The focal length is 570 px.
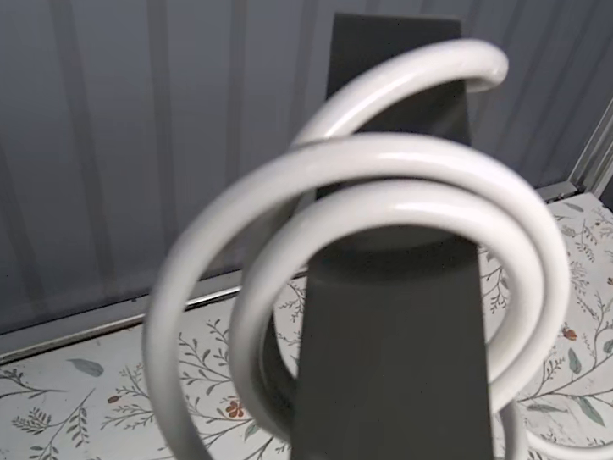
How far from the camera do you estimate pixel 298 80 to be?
49.3cm

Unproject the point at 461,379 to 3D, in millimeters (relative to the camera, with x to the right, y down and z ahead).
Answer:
(24, 21, 83)

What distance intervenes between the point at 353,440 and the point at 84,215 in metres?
0.446

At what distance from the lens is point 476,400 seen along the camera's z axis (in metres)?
0.080

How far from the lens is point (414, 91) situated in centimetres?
11.1

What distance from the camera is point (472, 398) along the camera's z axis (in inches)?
3.17

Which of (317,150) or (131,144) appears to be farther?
(131,144)

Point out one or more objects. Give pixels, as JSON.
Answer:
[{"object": "white cord", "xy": [362, 159]}]

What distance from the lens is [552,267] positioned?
9.9cm

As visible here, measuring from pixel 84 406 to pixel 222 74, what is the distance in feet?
0.857

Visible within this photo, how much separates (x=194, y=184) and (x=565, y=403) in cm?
39.2

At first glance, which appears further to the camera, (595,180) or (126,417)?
(595,180)

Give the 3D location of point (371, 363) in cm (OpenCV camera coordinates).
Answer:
(1.0, 2.0, 8.6)

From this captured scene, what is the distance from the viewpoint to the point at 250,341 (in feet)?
0.324

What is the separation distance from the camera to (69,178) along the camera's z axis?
0.461 metres

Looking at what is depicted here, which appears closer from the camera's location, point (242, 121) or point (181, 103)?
point (181, 103)

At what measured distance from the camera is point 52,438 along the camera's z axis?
438 millimetres

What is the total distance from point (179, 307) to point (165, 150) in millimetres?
395
